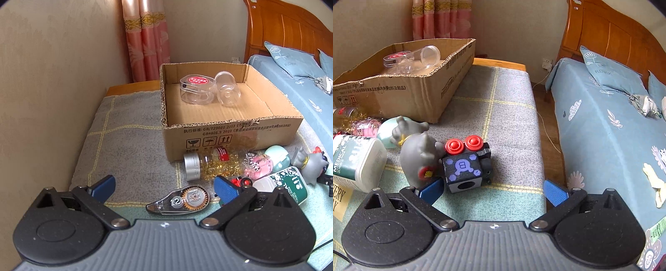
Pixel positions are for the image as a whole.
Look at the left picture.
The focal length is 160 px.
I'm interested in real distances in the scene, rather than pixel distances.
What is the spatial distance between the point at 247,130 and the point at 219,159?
2.41 inches

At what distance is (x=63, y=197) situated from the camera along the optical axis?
3.12 inches

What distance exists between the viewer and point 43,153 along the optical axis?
0.18 meters

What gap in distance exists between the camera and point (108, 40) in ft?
1.43

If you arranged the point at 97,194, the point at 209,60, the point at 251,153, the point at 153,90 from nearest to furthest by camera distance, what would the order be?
the point at 97,194 < the point at 251,153 < the point at 153,90 < the point at 209,60

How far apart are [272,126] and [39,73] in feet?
1.22

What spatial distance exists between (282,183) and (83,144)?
0.36 meters

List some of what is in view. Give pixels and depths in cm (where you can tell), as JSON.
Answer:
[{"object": "green-and-white tub", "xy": [285, 186]}, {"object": "bare wall", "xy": [52, 83], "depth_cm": 20.0}, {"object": "correction tape", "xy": [181, 200], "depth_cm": 19.6}, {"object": "pink toy", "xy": [259, 167], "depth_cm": 19.9}, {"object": "grey figurine", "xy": [312, 166]}, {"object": "cardboard box", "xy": [229, 133], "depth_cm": 20.5}]

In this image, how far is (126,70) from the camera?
67.1cm

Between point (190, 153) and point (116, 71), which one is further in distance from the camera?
point (116, 71)

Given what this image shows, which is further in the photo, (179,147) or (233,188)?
(179,147)

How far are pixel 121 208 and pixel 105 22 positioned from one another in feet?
1.81

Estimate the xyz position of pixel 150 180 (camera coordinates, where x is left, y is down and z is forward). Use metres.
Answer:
(0.021, 0.061, 0.230)

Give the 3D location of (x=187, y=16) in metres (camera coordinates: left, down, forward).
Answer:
(-0.184, -1.003, 0.963)

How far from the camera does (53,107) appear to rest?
0.687 feet

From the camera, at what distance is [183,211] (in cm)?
18.7

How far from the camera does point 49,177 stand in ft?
0.62

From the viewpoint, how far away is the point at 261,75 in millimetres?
305
